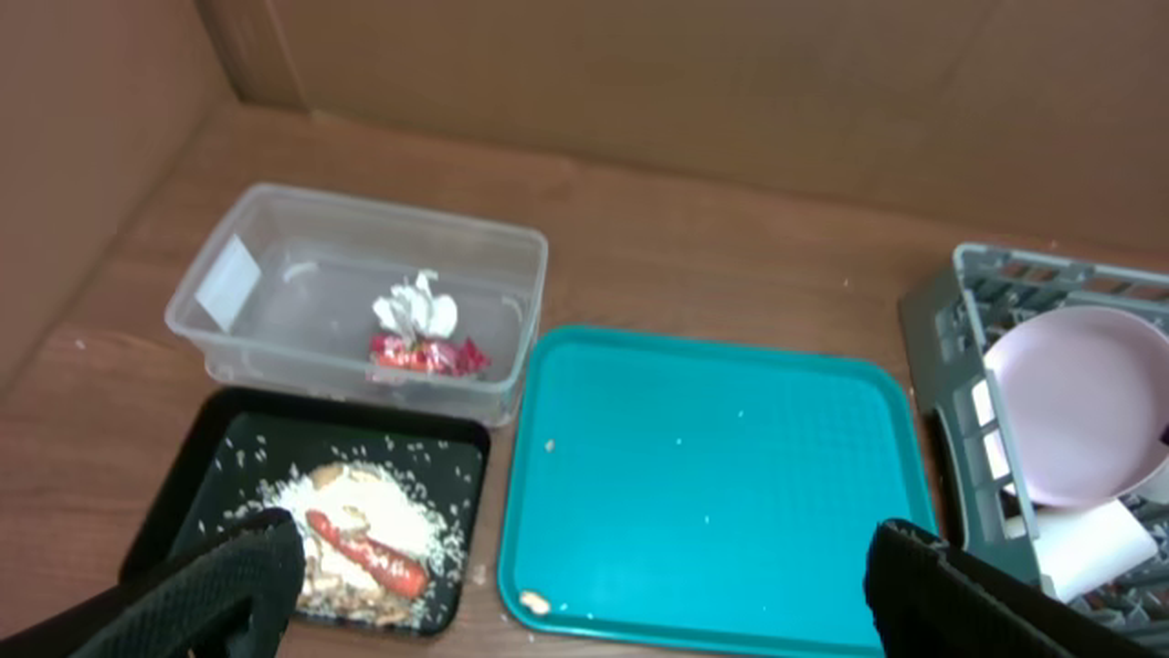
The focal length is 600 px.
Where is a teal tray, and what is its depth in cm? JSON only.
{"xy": [716, 465], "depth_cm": 59.6}
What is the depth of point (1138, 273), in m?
0.66
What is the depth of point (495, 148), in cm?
81.0
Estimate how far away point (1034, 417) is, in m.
0.57
